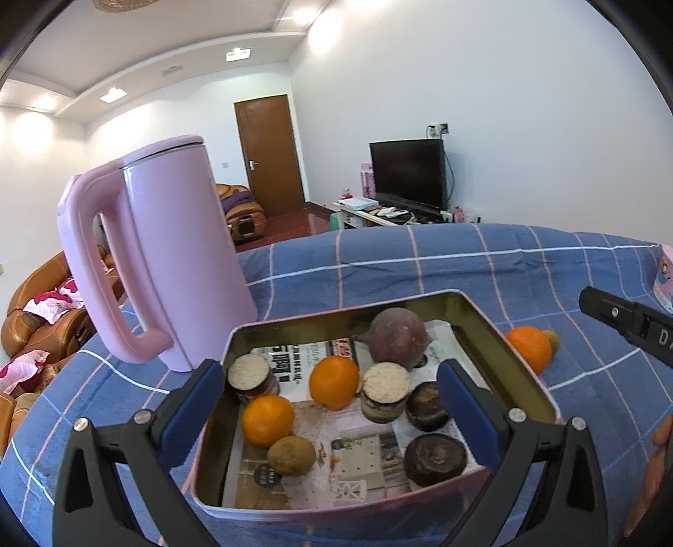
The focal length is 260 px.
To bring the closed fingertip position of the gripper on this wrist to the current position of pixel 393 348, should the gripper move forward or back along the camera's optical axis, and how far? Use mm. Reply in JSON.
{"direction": "forward", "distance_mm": 42}

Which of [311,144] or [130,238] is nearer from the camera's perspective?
[130,238]

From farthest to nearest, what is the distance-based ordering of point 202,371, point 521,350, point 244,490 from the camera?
point 521,350 → point 244,490 → point 202,371

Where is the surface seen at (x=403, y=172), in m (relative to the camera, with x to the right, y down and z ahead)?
(0.516, -0.798, 1.604)

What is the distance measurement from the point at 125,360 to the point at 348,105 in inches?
109.25

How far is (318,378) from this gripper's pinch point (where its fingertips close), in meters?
0.05

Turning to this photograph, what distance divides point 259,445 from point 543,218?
1397 millimetres

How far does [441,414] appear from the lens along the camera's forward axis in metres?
0.13

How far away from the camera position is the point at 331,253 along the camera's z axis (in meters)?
0.30

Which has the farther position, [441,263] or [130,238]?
[441,263]

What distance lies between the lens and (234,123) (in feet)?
10.53

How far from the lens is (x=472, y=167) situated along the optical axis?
1207mm

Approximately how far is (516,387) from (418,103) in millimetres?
1880

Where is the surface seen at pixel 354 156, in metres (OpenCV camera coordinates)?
(0.263, -1.361, 2.408)

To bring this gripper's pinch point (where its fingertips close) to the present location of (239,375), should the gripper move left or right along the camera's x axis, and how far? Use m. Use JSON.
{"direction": "left", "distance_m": 0.065}

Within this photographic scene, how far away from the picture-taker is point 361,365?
0.678 ft

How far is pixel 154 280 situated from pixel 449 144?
66.36 inches

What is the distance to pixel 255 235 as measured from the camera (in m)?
3.03

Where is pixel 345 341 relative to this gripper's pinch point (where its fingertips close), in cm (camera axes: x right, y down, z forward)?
(1.5, 1.3, 9.3)

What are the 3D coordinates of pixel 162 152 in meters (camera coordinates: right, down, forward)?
(-0.131, -0.107, 0.152)

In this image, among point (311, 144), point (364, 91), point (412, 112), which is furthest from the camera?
point (311, 144)

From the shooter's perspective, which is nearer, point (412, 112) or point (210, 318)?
point (210, 318)

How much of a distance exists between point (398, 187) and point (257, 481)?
6.198ft

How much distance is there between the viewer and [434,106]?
125.2cm

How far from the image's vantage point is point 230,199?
120.86 inches

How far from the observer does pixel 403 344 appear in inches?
6.74

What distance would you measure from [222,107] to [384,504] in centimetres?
444.1
